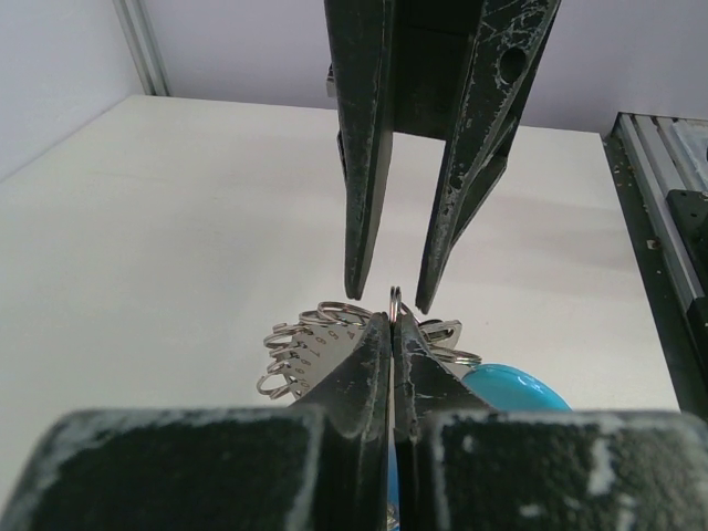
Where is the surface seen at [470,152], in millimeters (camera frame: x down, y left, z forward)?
(-34, -35, 140)

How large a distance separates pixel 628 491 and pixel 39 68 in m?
0.759

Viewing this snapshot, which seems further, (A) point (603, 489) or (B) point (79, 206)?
(B) point (79, 206)

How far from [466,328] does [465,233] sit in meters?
0.125

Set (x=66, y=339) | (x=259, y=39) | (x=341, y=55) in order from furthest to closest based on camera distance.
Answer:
(x=259, y=39)
(x=66, y=339)
(x=341, y=55)

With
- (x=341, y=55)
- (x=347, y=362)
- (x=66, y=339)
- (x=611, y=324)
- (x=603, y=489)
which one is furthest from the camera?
(x=66, y=339)

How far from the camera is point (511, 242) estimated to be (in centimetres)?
46.0

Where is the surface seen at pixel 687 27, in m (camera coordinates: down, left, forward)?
(-0.306, -0.427, 0.570)

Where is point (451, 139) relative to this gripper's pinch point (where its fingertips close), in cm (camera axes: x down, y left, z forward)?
(-5.6, -1.7, -0.8)

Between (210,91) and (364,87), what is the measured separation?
29.13 inches

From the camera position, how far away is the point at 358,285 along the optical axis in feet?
0.519

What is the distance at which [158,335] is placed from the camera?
0.399 meters

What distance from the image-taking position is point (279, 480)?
31 mm

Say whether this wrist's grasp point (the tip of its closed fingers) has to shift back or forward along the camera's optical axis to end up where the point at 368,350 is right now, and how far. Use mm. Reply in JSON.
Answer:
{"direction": "back", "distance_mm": 40}

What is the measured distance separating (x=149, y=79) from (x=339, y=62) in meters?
0.768

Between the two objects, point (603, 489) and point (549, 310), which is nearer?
point (603, 489)

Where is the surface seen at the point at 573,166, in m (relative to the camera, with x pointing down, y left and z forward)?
(-0.122, -0.270, 0.563)

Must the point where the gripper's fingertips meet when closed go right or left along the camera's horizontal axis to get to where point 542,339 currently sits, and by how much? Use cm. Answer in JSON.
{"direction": "right", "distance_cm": 13.9}

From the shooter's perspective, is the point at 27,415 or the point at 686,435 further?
the point at 27,415

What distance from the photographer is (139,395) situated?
1.171ft

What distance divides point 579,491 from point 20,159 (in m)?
0.728

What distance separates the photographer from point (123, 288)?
0.445m

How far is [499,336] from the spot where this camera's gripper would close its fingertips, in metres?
0.251

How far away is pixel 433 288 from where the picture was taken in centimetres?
15.4

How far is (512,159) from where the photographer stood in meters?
0.580

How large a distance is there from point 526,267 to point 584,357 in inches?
4.25

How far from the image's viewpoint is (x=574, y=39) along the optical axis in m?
0.613
